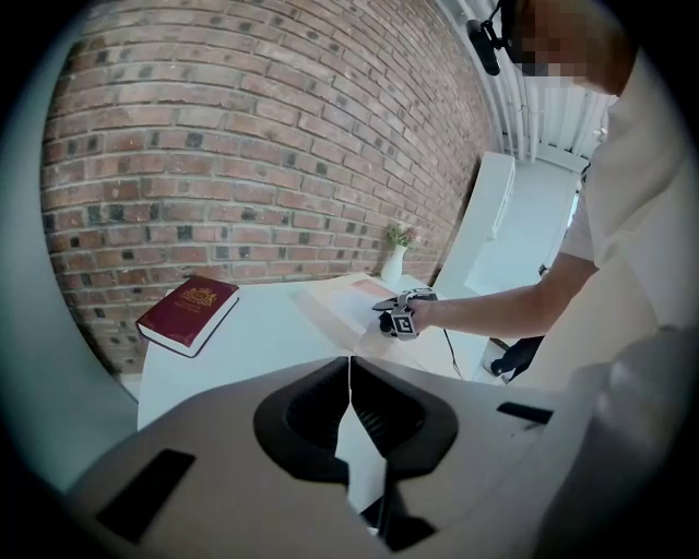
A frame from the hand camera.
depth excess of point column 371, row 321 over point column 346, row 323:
121 mm
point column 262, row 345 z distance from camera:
336 mm
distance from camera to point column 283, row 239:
528 mm
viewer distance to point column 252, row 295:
479 mm
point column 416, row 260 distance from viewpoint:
1201 mm
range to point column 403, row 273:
1165 mm
